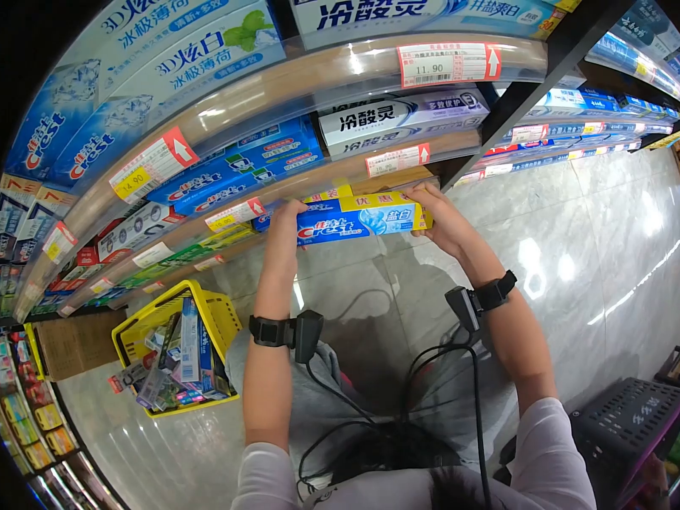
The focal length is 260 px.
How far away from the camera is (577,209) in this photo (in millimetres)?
616

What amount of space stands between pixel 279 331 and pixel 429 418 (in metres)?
0.305

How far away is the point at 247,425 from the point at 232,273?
492 millimetres

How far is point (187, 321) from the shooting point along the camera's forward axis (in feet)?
1.745

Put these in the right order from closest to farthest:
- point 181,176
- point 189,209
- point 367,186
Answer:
point 181,176 < point 189,209 < point 367,186

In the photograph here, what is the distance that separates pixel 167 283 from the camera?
0.646 meters

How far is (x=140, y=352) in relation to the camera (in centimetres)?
59.6

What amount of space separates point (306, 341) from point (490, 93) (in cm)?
42.7

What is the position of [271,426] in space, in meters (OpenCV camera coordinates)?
(-0.094, 0.222, 0.281)

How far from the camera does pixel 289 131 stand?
245 mm

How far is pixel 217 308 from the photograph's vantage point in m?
0.597

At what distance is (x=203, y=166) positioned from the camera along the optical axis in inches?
9.97

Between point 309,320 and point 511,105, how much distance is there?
1.244 feet

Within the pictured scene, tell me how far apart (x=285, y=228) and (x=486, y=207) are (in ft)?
1.956

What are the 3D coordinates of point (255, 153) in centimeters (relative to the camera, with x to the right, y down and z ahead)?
(-9.5, -11.1, 26.3)

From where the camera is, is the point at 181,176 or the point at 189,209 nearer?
the point at 181,176

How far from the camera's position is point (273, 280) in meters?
0.319

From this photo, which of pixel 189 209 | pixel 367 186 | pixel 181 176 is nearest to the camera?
pixel 181 176

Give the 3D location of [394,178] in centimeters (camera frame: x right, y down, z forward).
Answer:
(12.3, -17.5, 56.7)

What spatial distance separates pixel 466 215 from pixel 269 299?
581 mm

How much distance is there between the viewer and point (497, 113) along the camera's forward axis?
27.0cm
